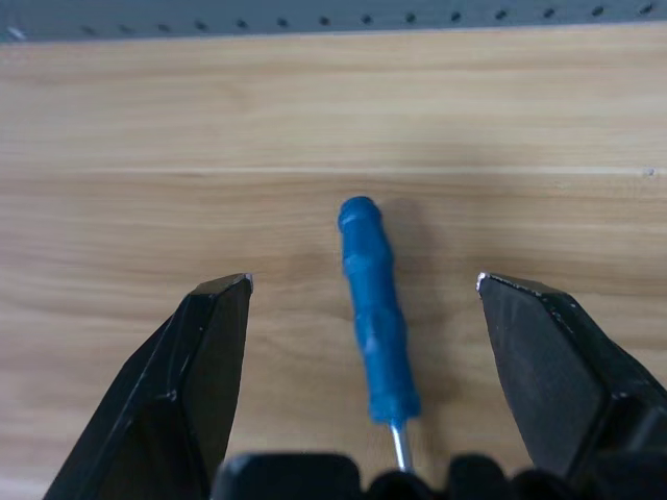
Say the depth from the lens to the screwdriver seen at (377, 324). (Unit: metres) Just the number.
0.131

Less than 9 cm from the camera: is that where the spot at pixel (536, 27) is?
no

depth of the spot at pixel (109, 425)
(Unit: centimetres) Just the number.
5.9

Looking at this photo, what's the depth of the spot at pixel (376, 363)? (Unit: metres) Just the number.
0.127

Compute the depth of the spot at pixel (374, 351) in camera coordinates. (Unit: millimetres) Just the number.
128

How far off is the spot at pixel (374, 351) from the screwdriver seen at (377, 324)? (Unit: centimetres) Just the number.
0.9

